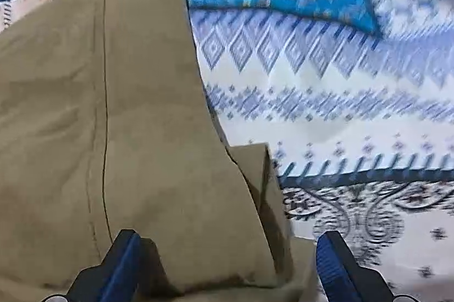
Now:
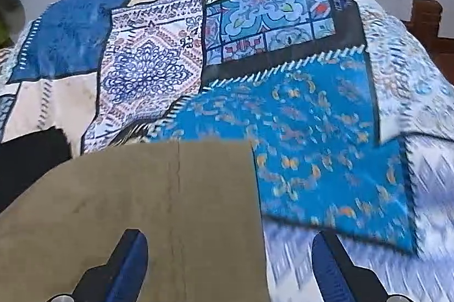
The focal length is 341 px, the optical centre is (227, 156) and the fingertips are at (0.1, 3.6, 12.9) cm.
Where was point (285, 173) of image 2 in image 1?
out of view
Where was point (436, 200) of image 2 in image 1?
out of view
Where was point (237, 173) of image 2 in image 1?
out of view
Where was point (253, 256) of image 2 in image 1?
[180, 44]
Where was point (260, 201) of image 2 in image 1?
[187, 0]
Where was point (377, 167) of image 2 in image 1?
out of view
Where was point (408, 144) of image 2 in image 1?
out of view
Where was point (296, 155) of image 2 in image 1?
out of view
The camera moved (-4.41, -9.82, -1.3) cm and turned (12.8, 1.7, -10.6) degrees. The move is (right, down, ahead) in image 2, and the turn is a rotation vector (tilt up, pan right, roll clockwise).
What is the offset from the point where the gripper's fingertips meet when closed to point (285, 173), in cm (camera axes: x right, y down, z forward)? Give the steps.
Same point in image 1: out of view, so can't triangulate
Depth by eye ≈ 26.7 cm
Right of the camera = (x - centre x) * depth / focal length = (285 - 227) * 26.7 / 341 = 4.5 cm
Down from the camera = (y - centre y) * depth / focal length = (173 - 156) * 26.7 / 341 = 1.3 cm
Offset = (right, down, depth) - fingertips = (4.5, 1.3, 26.7) - (0.1, 3.6, 12.9) = (4.4, -2.3, 13.8) cm
Between the fingers? no
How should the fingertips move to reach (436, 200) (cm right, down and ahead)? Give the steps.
Same point in image 1: out of view, so can't triangulate
Depth by eye ≈ 25.5 cm
Right of the camera ≈ 18.2 cm
Down from the camera ≈ 3.8 cm
Offset = (right, down, depth) - fingertips = (18.2, 3.8, 25.5) - (0.1, 3.6, 12.9) = (18.1, 0.2, 12.6) cm
Between the fingers? no
